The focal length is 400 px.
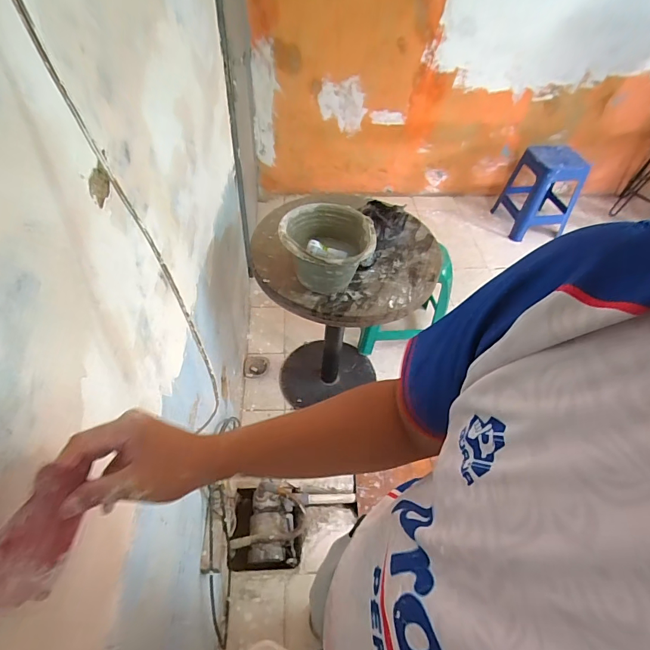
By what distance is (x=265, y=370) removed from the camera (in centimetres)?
189.0

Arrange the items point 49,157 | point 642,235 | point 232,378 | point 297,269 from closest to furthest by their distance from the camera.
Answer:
point 642,235, point 49,157, point 297,269, point 232,378

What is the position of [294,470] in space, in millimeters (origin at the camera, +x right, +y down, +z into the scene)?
(-32, 152, 421)

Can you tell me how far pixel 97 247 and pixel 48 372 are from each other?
176mm

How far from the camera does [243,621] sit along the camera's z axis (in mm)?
1224

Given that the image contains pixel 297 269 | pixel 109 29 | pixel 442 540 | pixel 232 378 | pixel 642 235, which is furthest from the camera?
pixel 232 378

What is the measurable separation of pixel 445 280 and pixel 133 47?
4.644 feet

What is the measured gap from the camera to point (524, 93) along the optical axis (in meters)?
2.283

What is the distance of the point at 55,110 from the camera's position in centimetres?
40.3

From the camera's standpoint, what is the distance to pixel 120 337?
0.565 m

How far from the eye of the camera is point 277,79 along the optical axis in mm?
2466

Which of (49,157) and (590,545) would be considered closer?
(590,545)

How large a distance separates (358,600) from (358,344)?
1.561 metres

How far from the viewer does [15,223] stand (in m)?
0.352

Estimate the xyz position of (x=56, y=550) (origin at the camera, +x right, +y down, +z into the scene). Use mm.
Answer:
(-231, 195, 348)

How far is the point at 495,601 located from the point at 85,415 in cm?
45.2

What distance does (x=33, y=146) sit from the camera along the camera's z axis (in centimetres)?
37.7

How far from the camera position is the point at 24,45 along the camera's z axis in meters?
0.349

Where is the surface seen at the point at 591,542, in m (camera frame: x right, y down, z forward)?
(0.116, 0.094, 0.175)

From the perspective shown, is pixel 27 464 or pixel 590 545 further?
pixel 27 464

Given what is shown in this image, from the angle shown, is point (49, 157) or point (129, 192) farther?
point (129, 192)

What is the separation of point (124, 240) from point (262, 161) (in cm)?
231.2

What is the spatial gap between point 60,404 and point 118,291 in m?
0.191
